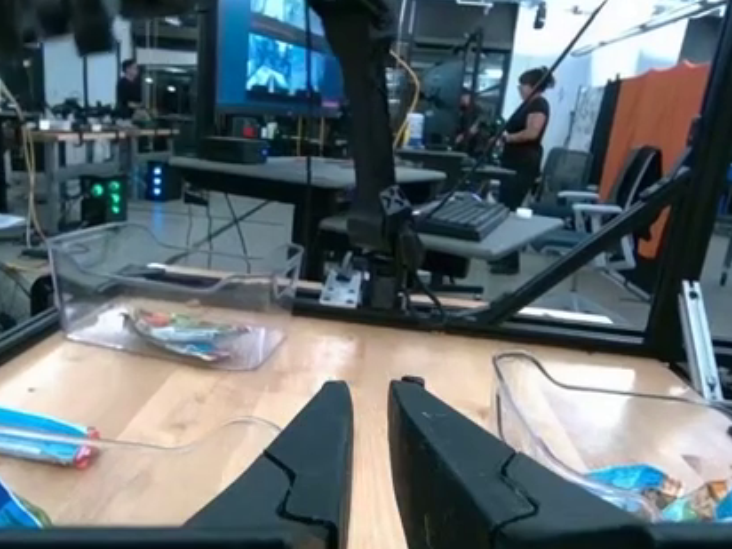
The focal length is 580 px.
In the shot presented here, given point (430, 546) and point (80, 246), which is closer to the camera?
point (430, 546)

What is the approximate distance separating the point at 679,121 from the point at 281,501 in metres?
3.50

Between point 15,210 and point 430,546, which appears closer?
point 430,546

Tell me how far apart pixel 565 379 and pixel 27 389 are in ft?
1.84

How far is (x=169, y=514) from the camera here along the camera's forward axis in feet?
1.19

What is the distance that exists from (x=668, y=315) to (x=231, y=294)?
554 millimetres

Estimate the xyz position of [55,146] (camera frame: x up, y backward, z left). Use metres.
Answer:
(0.811, -3.488, 1.962)

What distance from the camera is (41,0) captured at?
326 millimetres

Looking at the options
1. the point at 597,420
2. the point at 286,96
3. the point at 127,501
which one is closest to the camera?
the point at 127,501

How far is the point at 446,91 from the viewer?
3853mm

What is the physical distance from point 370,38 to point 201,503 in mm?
495

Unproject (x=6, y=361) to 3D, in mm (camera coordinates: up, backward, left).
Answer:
(-86, -531, 355)

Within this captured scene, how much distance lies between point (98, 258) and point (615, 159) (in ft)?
11.69

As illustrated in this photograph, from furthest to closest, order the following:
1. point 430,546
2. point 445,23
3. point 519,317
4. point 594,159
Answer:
point 445,23, point 594,159, point 519,317, point 430,546

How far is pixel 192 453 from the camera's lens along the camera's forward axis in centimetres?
43.0

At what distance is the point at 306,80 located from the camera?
1.50m

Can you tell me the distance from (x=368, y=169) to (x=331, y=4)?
0.19m

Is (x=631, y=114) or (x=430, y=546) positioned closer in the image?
(x=430, y=546)

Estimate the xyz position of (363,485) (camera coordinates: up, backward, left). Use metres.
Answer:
(-0.157, -0.423, 0.003)

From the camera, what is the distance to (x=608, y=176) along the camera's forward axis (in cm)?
367.8

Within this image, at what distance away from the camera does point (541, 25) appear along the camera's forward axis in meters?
4.67

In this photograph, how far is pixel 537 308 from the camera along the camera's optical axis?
91.4 centimetres

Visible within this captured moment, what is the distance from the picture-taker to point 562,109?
443.0 cm
